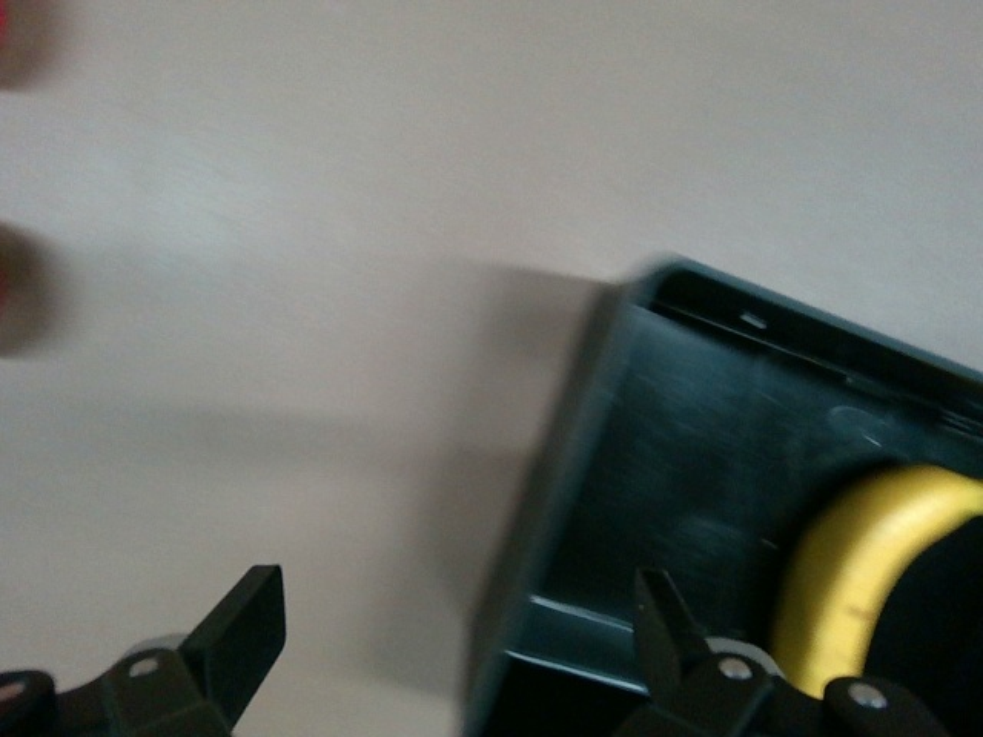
Robot self-check: advance 220 mm in gripper direction; still short of the banana? Reply YES or NO. NO
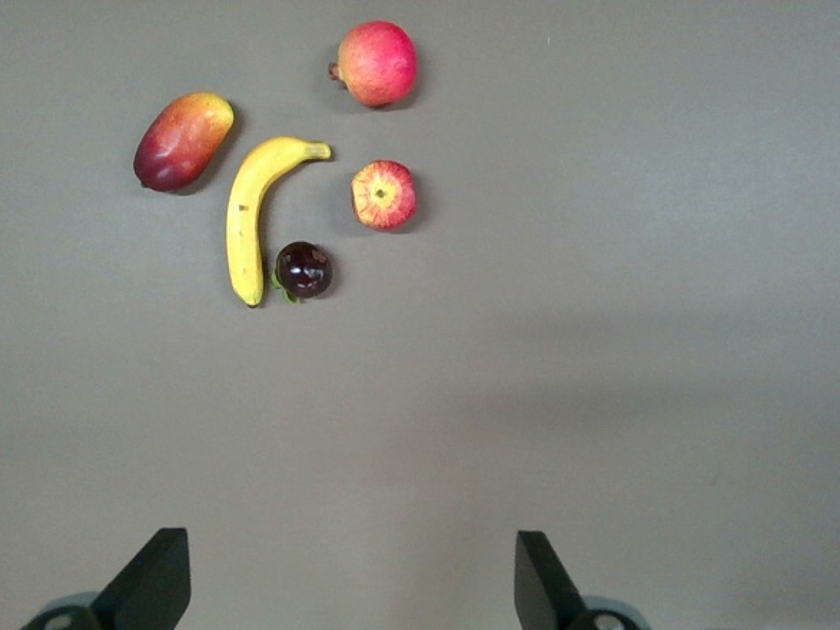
Robot self-check: advance 800 mm in gripper direction; still short of the red apple seen at <384, 194>? Reply YES or NO. NO
